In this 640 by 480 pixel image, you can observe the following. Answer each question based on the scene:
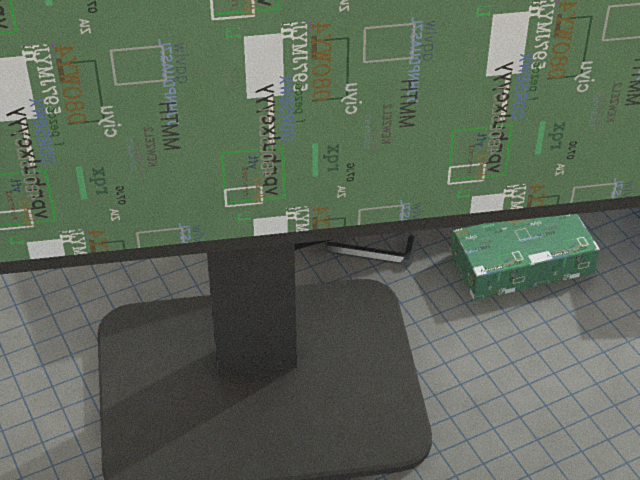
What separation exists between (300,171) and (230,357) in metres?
0.182

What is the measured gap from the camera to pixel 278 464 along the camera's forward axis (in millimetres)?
841

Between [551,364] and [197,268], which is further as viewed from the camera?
[197,268]

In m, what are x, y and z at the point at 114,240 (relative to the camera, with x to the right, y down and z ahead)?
(-0.123, 0.000, 0.770)

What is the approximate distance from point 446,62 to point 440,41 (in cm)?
1.5

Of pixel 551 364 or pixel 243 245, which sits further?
pixel 551 364

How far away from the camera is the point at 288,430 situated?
0.860m

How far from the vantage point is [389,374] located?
35.17 inches

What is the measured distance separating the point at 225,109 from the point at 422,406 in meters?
0.275

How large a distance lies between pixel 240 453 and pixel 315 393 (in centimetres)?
7.0

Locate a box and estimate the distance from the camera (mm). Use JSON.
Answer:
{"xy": [522, 254], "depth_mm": 951}

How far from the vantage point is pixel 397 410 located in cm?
87.1

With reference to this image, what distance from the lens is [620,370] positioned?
2.981 feet

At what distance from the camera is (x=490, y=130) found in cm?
75.2

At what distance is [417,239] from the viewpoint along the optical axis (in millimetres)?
1000

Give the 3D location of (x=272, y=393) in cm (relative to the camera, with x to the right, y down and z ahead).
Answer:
(-3.3, 10.5, 88.2)

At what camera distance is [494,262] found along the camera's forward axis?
37.21 inches

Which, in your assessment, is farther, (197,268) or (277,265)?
(197,268)
